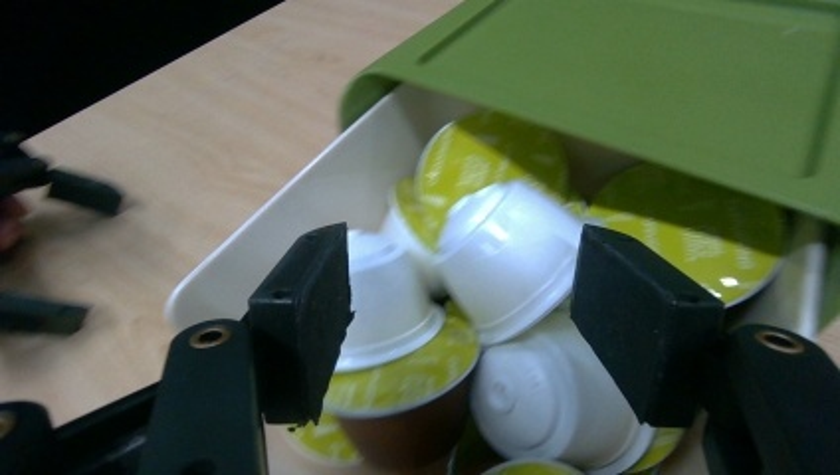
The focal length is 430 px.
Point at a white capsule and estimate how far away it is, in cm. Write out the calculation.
Location: (510, 250)
Edges: (450, 293), (572, 216)
Size in pixels = √((572 - 450)² + (293 - 216)²) = 144 px
Physical size ≈ 4.2 cm
Distance = focal length × physical size / size in pixels = 430 × 4.2 / 144 = 12.5 cm
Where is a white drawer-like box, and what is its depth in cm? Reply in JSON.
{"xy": [288, 204], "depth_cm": 13.5}
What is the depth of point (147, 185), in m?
0.317
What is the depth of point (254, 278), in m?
0.131
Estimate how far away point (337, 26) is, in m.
0.467
